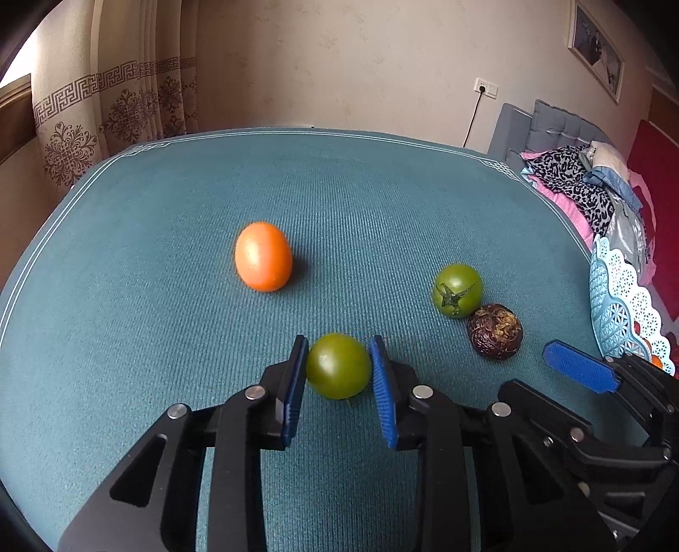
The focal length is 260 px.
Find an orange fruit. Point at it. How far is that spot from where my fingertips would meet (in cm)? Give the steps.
Where the fingertips would meet: pixel (336, 347), depth ≈ 13.1 cm
Orange fruit: pixel (262, 254), depth ≈ 14.0 cm
Forward = object depth − fingertip depth = 14.0 − 13.1 = 0.9 cm
Right of the fingertips ≈ -4.0 cm
Down from the fingertips ≈ -4.8 cm
Straight-line distance = √(forward² + right² + down²) = √(0.9² + (-4.0)² + (-4.8)²) = 6.3 cm
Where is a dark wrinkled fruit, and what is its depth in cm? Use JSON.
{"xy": [493, 328], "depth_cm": 13.5}
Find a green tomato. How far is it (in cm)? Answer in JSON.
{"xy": [338, 363], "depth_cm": 10.3}
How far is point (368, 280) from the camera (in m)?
0.174
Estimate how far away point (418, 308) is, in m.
0.164
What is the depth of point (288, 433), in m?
0.069
